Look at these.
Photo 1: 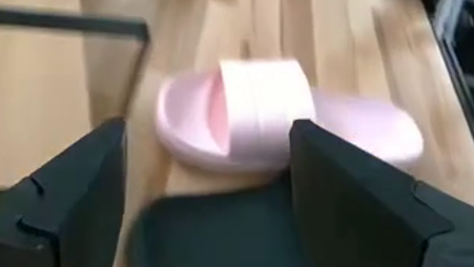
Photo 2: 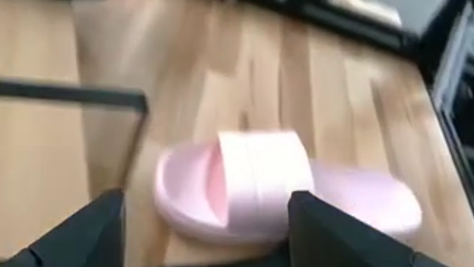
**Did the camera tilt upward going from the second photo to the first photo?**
No.

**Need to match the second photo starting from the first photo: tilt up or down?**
Up.

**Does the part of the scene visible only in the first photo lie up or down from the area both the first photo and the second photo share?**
Down.

